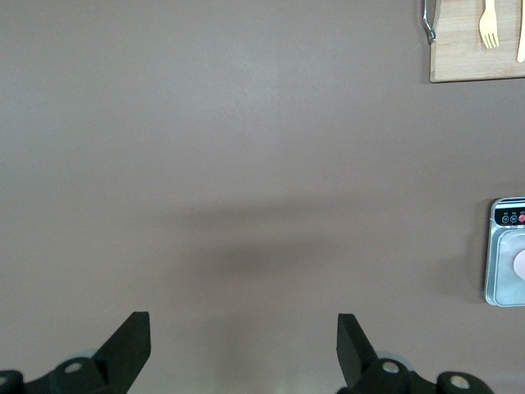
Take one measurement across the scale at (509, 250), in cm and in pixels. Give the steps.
Actual span ≈ 20.0 cm
Edges: (504, 198), (504, 306)
Span in pixels = 306 − 198 = 108 px
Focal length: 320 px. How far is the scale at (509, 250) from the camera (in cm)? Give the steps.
Depth = focal length × actual span / span in pixels = 320 × 20.0 / 108 = 59.3 cm
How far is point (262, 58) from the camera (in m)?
0.505
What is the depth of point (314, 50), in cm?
50.3
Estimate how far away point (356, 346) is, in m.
0.118
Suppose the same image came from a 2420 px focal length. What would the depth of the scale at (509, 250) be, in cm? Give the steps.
Depth = focal length × actual span / span in pixels = 2420 × 20.0 / 108 = 448.1 cm
